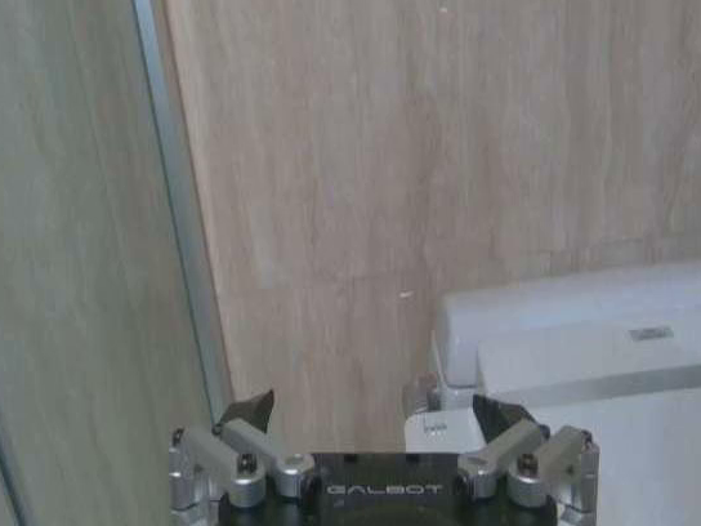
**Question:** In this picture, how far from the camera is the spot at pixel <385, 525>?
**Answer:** Estimated at 11.4 cm.

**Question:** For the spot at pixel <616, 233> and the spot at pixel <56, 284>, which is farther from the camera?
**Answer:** The spot at pixel <616, 233>, it's more distant.

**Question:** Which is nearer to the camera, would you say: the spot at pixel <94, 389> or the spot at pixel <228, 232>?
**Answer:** the spot at pixel <94, 389>

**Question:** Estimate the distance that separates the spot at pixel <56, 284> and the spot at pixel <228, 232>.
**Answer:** The distance is about 28.5 cm.

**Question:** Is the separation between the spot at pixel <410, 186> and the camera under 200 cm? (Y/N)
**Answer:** Y.

